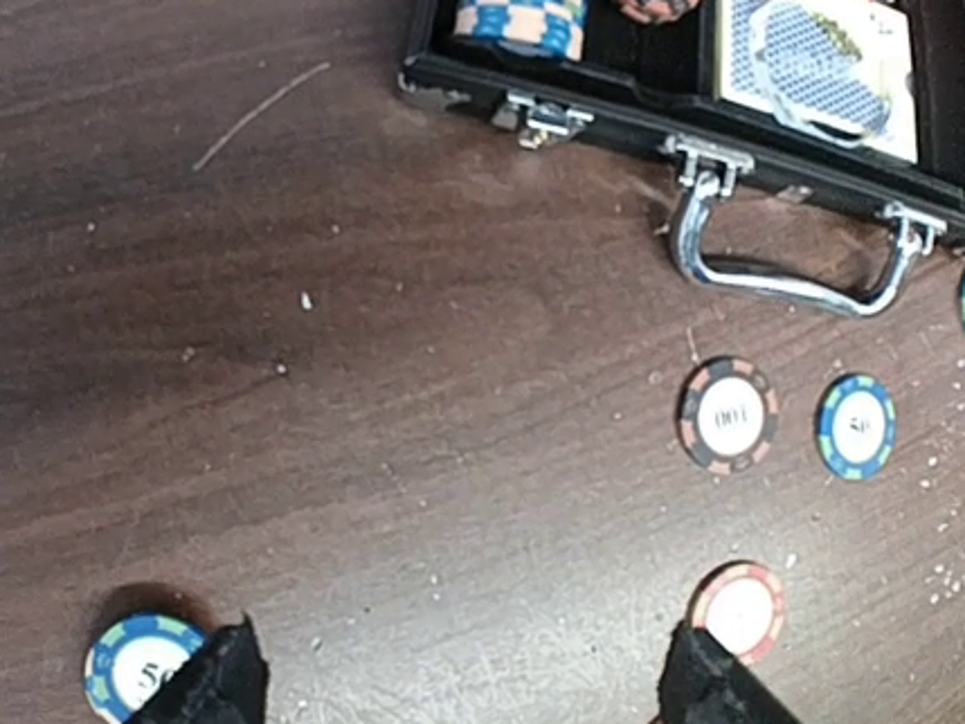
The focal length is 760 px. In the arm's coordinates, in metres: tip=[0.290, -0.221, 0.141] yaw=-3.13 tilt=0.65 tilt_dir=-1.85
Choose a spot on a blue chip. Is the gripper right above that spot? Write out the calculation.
Blue chip: pixel (858, 410)
Where the gripper would land: (372, 531)
Offset right in the image ≈ 0.182 m
Offset up in the image ≈ 0.033 m
Image right, in the arm's axes = (cos(yaw), sin(yaw)) = (cos(-3.13), sin(-3.13)) = (-1.000, -0.012)
Image up, in the arm's axes = (-sin(yaw), cos(yaw)) = (0.012, -1.000)
Move = offset right × image right + offset up × image up = 0.182 × (-1.000, -0.012) + 0.033 × (0.012, -1.000) = (-0.182, -0.035) m
Goal = tip + move = (0.290, -0.221) + (-0.182, -0.035) = (0.108, -0.256) m
Distance to move = √((-0.182)² + (-0.035)²) = 0.185 m
Lined up (within 0.02 m)? 0.185 ≥ 0.02, so no
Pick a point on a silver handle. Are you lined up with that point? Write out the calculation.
Silver handle: pixel (918, 230)
Where the gripper would land: (372, 531)
Offset right in the image ≈ 0.199 m
Offset up in the image ≈ 0.099 m
Image right, in the arm's axes = (cos(yaw), sin(yaw)) = (cos(-3.13), sin(-3.13)) = (-1.000, -0.012)
Image up, in the arm's axes = (-sin(yaw), cos(yaw)) = (0.012, -1.000)
Move = offset right × image right + offset up × image up = 0.199 × (-1.000, -0.012) + 0.099 × (0.012, -1.000) = (-0.198, -0.101) m
Goal = tip + move = (0.290, -0.221) + (-0.198, -0.101) = (0.092, -0.322) m
Distance to move = √((-0.198)² + (-0.101)²) = 0.222 m
Lined up (within 0.02 m)? 0.222 ≥ 0.02, so no
